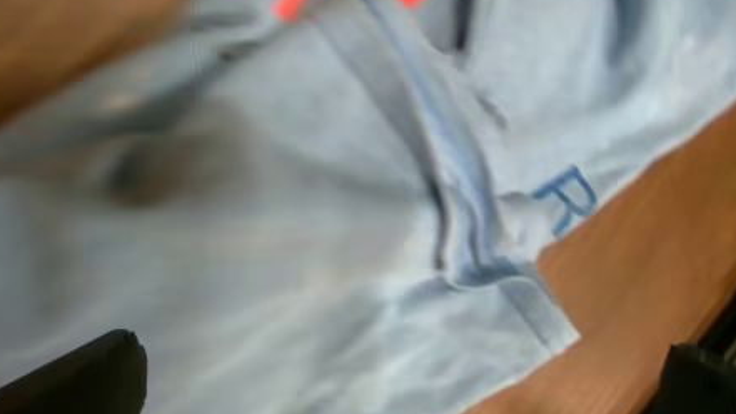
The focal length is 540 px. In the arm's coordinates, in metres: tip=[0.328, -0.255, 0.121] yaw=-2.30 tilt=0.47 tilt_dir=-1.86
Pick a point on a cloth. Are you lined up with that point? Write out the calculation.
Cloth: at (282, 199)
Going straight down, the gripper lands at: (272, 191)
Error right in the picture: about 0.003 m
Error up in the picture: about -0.004 m
Picture right, in the arm's axes = (cos(yaw), sin(yaw)) = (cos(-2.30), sin(-2.30)) = (-0.666, -0.746)
Picture up, in the arm's axes = (-sin(yaw), cos(yaw)) = (0.746, -0.666)
Move = error right * picture right + error up * picture up = 0.003 * (-0.666, -0.746) + (-0.004) * (0.746, -0.666) = (-0.005, 0.000) m
Target = tip + move = (0.328, -0.255) + (-0.005, 0.000) = (0.323, -0.255) m
Length of the move = sqrt((-0.005)^2 + 0.000^2) = 0.005 m
Lined up (within 0.02 m)? 0.005 < 0.02, so yes
